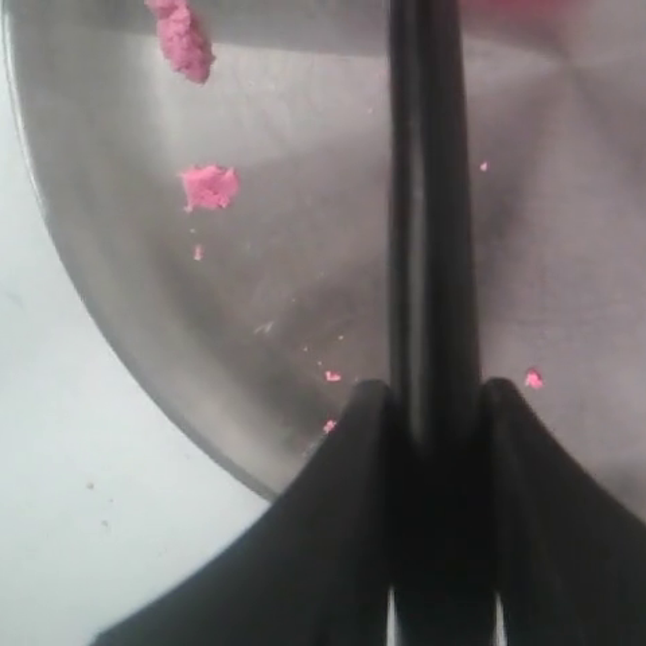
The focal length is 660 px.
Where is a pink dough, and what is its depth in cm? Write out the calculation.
Pixel: (186, 46)
Edge pixels: (160, 46), (203, 32)
Size in pixels = sqrt((203 - 160)^2 + (46 - 32)^2) = 45 px
True size ≈ 1.1 cm
Depth = focal length * true size / size in pixels = 660 * 1.1 / 45 = 16.1 cm
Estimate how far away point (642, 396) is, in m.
0.169
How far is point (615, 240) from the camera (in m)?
0.163
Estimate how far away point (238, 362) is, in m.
0.174
